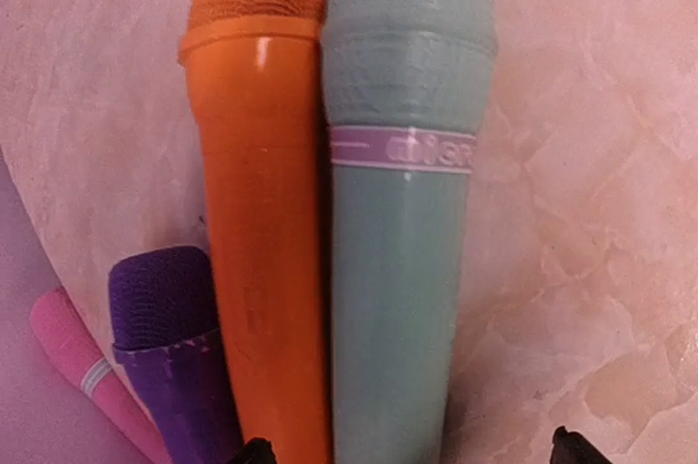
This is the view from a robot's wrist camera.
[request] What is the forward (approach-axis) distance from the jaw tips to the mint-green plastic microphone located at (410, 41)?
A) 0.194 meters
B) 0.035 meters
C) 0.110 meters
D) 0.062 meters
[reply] B) 0.035 meters
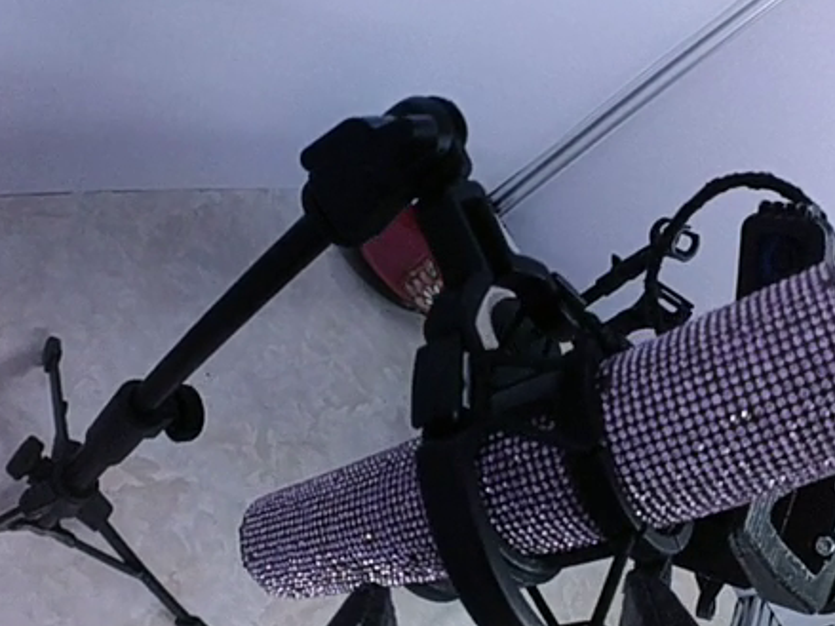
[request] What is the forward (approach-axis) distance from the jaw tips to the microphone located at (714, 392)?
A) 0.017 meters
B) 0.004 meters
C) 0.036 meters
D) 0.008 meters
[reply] C) 0.036 meters
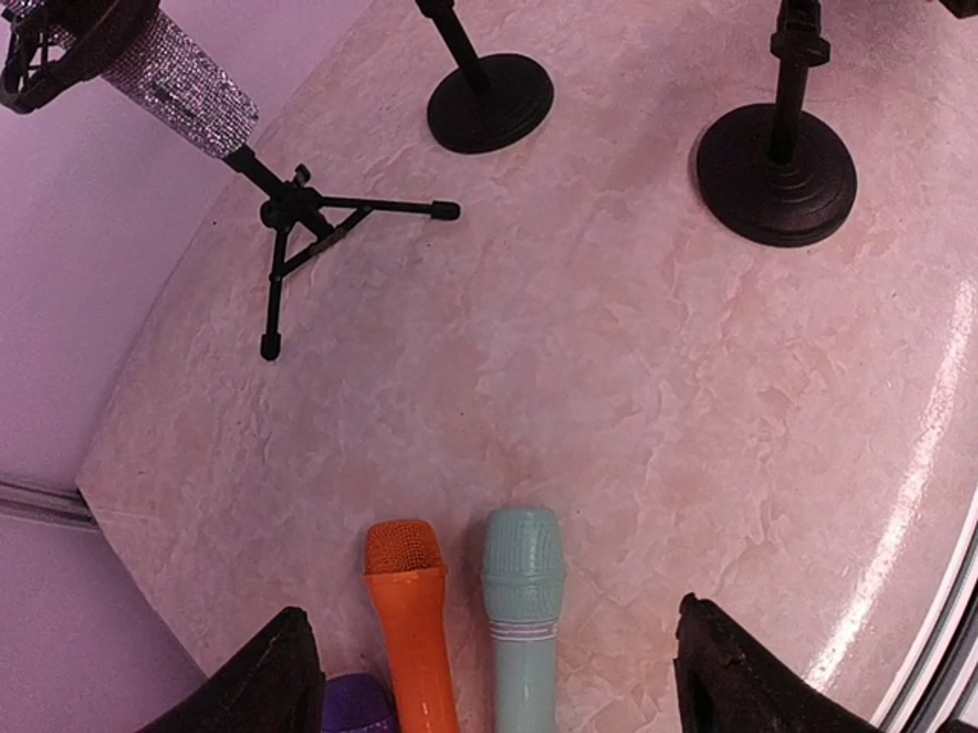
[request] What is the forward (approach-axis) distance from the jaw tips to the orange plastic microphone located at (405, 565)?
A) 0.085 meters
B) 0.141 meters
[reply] B) 0.141 meters
